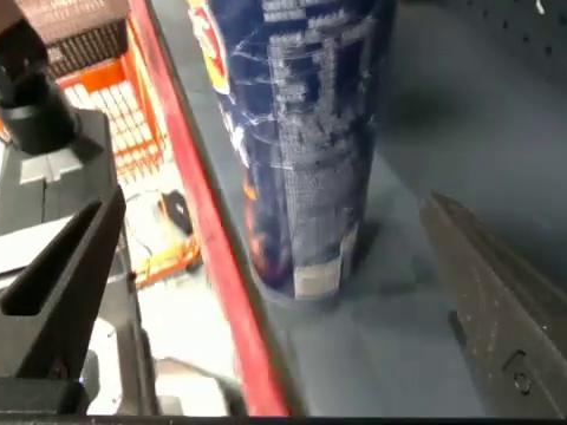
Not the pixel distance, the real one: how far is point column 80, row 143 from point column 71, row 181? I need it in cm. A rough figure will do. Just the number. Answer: 6
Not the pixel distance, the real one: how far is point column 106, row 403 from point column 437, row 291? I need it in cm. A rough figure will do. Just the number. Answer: 28
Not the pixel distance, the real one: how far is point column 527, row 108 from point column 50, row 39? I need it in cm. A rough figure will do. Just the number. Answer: 63
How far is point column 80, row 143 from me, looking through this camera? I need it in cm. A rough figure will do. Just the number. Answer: 48
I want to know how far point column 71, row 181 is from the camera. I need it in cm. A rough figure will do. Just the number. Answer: 45
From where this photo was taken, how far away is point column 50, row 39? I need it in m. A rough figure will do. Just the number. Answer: 0.56
